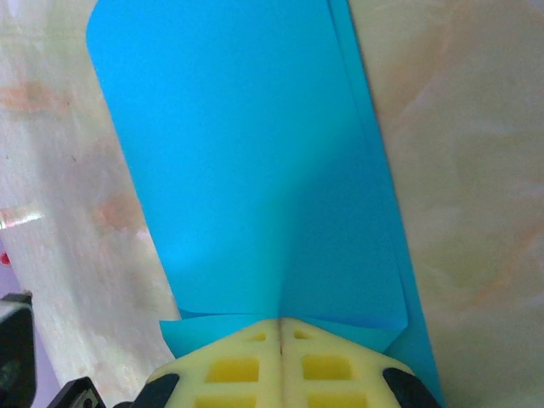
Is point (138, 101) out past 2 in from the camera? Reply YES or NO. YES.
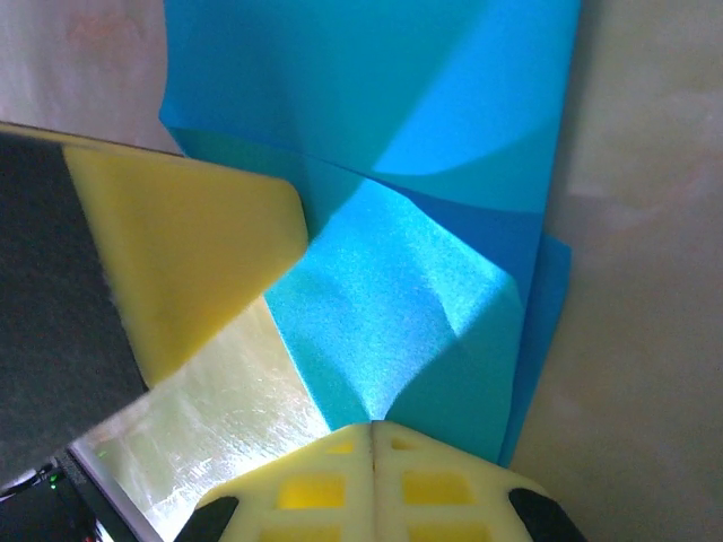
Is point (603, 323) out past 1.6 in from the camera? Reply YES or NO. YES.
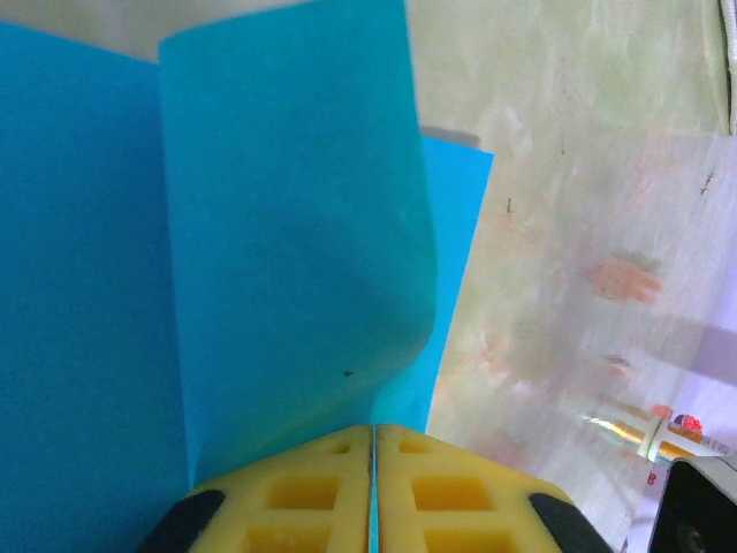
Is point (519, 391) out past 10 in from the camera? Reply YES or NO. NO.
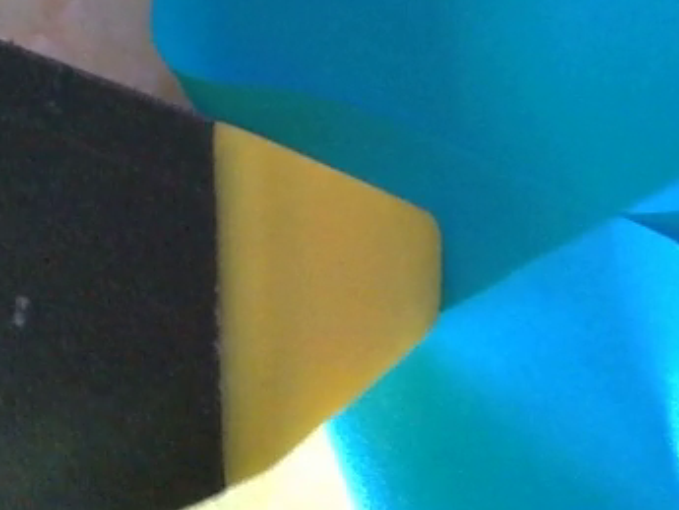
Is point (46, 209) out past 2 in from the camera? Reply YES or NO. YES.
